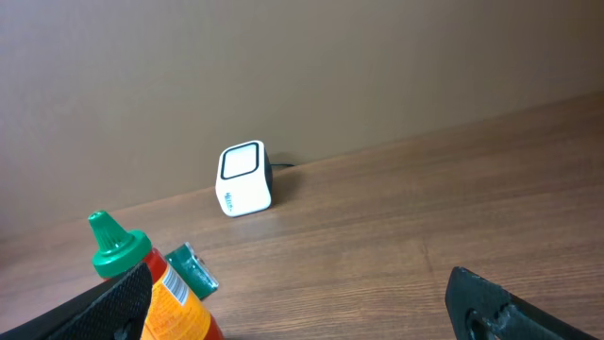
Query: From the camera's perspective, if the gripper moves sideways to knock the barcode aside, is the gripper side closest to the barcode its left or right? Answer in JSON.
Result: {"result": "left"}
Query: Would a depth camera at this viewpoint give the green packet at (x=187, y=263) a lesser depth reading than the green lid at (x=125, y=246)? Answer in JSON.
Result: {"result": "no"}
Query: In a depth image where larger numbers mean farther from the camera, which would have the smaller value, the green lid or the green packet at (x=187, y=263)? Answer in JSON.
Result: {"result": "the green lid"}
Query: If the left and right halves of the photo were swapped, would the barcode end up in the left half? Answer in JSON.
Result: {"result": "no"}
